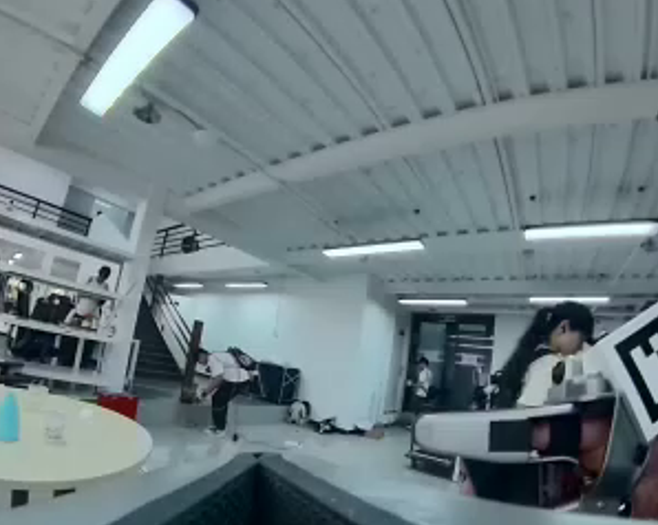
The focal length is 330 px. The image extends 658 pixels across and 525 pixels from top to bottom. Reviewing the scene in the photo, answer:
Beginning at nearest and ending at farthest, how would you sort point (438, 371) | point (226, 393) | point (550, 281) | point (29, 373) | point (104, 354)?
1. point (29, 373)
2. point (104, 354)
3. point (226, 393)
4. point (550, 281)
5. point (438, 371)

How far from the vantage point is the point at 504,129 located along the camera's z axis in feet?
6.856

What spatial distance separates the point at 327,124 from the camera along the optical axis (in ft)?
8.191

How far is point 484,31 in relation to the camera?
63.22 inches

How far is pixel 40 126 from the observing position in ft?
7.045

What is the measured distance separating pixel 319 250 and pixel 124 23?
156.77 inches

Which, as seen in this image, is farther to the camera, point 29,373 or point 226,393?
point 226,393

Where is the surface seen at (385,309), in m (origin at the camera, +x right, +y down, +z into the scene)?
(1.069, 0.879, 6.318)

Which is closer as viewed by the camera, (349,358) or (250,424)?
(250,424)

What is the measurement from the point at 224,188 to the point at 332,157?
135.0cm

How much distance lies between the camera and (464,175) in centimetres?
290.4

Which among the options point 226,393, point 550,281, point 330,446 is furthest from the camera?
point 550,281

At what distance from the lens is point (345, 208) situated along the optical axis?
378.2 centimetres

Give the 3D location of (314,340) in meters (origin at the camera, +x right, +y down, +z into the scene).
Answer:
(-0.233, 1.413, 5.931)

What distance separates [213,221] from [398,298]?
381.9 centimetres

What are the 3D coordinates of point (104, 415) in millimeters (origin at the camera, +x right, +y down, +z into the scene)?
(-939, 661, 1118)

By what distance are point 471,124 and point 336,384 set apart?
4.629m

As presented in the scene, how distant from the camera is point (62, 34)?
150.2 cm

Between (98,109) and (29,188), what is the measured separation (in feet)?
22.681

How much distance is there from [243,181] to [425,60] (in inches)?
81.37

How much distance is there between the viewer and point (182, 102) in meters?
2.279

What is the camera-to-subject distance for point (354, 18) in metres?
1.630

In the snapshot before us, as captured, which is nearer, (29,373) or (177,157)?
(29,373)
